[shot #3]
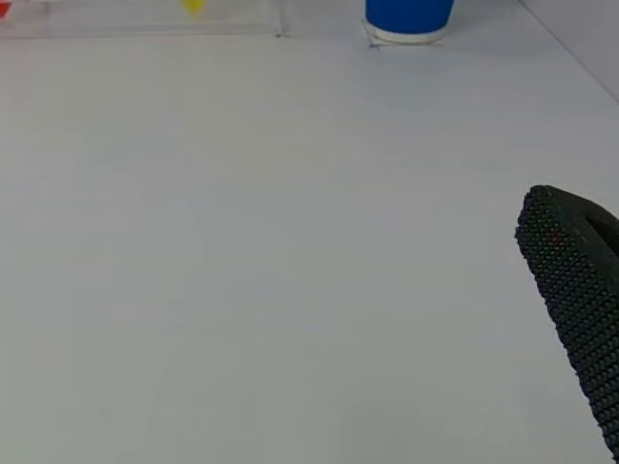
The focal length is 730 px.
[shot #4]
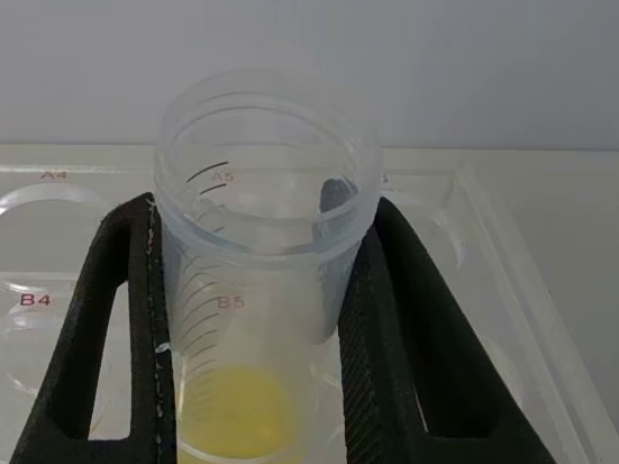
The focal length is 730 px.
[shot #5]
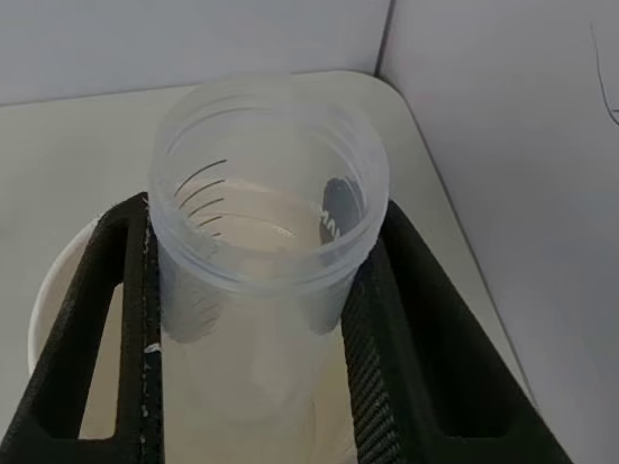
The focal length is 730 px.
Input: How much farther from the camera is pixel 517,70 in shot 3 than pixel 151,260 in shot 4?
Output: 39.0 centimetres
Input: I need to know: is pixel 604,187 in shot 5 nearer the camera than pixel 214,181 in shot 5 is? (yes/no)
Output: no
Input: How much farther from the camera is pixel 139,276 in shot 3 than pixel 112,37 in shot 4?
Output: 7.5 centimetres
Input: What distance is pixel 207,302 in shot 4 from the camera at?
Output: 12.6 centimetres
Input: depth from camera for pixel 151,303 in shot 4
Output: 12.2 centimetres
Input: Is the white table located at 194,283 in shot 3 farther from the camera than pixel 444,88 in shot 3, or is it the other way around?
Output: pixel 444,88 in shot 3
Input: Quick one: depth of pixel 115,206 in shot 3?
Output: 36.6 centimetres
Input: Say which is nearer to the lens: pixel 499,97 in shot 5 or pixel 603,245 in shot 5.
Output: pixel 603,245 in shot 5
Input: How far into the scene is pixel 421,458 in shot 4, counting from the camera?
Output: 9.4 centimetres
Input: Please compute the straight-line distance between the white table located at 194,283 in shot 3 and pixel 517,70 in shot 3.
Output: 30.1 centimetres
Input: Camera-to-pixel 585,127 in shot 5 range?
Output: 20.3 centimetres
